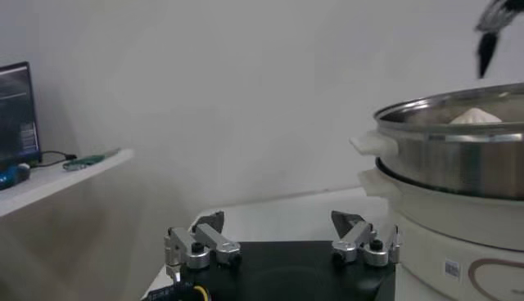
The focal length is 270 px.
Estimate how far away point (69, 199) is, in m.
0.81
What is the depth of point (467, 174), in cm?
26.1
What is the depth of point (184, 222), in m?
0.79
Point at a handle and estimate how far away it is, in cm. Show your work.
Location: (375, 144)
Edges: (351, 143), (396, 143)
Size in pixels = 396 - 351 = 45 px
True size ≈ 5.8 cm
Depth = focal length * true size / size in pixels = 270 * 5.8 / 45 = 34.8 cm
